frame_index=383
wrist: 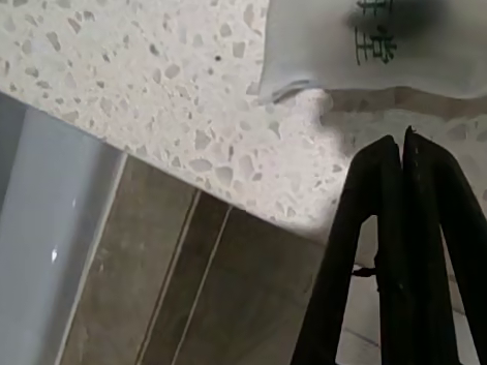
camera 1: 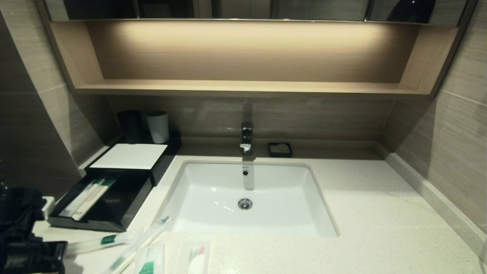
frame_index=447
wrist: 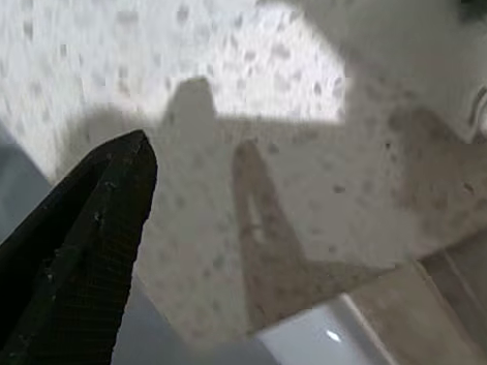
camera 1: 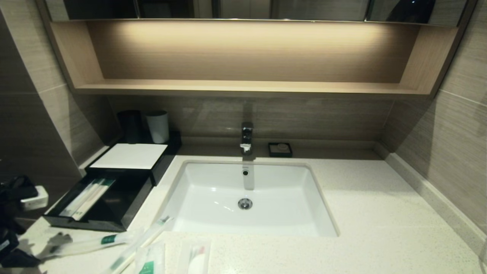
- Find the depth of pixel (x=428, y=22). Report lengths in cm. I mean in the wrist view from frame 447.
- Maybe 15.3 centimetres.
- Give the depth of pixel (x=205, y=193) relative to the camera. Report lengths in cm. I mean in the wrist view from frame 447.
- It's roughly 19.3 centimetres from the lens.
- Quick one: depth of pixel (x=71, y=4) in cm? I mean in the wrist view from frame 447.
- Estimated at 18.0 centimetres.
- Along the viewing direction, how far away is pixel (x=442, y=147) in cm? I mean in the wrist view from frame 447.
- Roughly 16.5 centimetres.
